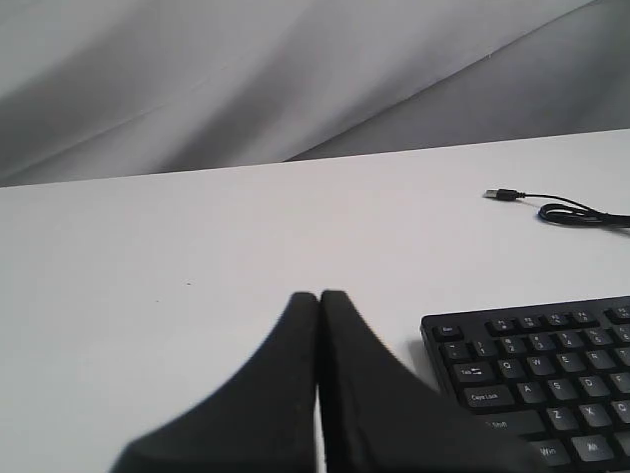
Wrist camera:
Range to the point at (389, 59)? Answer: I'd say 80.0 cm.
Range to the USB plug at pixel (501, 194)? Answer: I'd say 55.5 cm.
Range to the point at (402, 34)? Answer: I'd say 78.1 cm.
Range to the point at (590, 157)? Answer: I'd say 65.0 cm.
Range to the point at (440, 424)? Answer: I'd say 6.9 cm.
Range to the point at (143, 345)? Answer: I'd say 37.2 cm.
